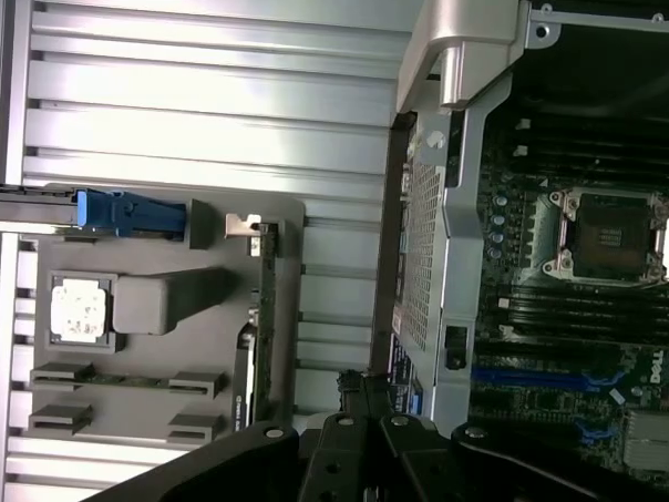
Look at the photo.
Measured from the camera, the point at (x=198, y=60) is 36 centimeters away.
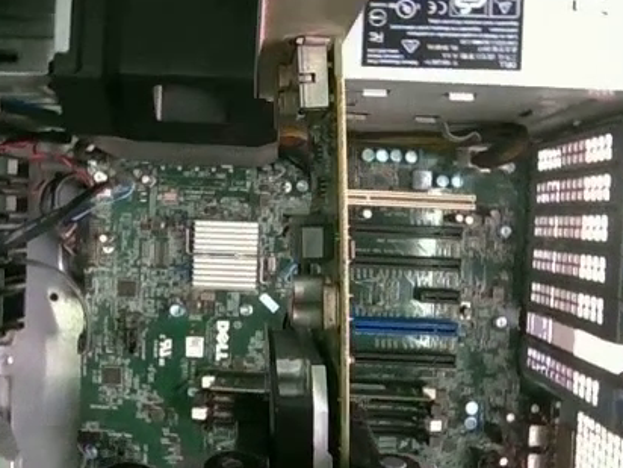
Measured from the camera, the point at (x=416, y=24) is 24 centimeters away.
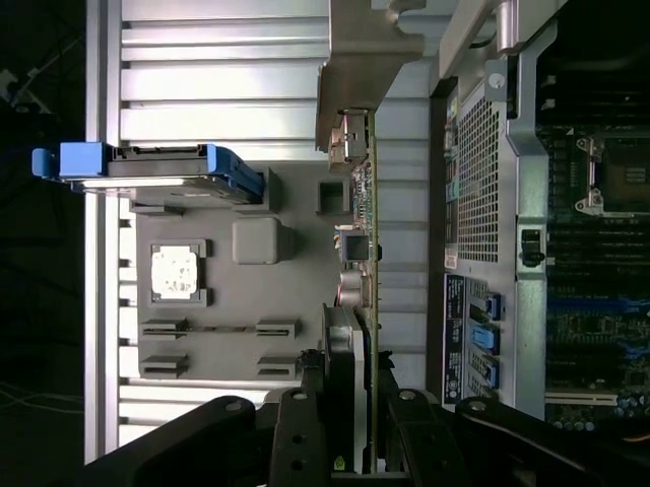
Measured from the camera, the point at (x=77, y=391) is 127 centimeters away.
